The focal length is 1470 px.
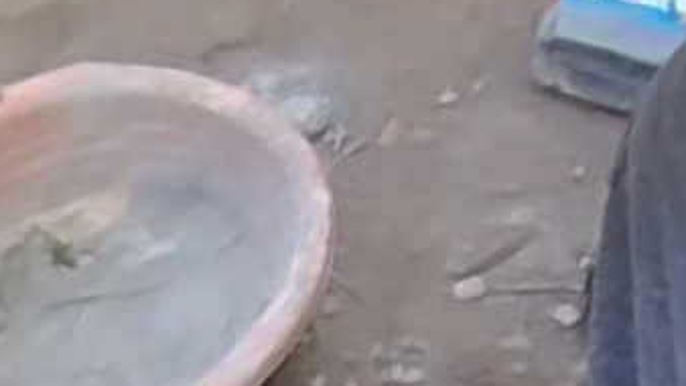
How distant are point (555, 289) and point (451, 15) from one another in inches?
9.74

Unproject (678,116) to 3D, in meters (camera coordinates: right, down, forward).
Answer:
(0.101, -0.023, 0.453)

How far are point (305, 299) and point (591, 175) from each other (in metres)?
0.297

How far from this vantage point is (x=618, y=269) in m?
0.541

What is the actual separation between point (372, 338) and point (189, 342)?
12.5 centimetres

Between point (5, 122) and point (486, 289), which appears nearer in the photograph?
point (5, 122)

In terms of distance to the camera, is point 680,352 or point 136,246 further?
point 136,246

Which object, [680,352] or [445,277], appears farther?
[445,277]

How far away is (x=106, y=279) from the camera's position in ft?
2.927

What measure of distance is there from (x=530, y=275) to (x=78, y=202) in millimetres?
291

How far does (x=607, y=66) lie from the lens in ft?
3.232

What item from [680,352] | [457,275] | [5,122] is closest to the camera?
[680,352]

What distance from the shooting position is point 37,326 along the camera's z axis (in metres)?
0.901

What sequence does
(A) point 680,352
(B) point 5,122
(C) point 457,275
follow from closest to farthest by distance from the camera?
(A) point 680,352
(B) point 5,122
(C) point 457,275

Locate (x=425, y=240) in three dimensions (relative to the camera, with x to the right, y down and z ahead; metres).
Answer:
(0.053, 0.031, 0.953)

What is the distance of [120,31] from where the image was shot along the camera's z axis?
3.552 ft

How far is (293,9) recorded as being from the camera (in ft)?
3.562

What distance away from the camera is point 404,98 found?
3.380 ft

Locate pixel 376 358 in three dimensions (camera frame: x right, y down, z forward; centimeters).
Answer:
(2.0, 10.2, 91.2)

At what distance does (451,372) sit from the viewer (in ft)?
2.991

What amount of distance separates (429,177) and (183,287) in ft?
0.648

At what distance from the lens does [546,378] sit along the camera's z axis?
2.988 feet

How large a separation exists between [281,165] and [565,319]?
0.744 feet
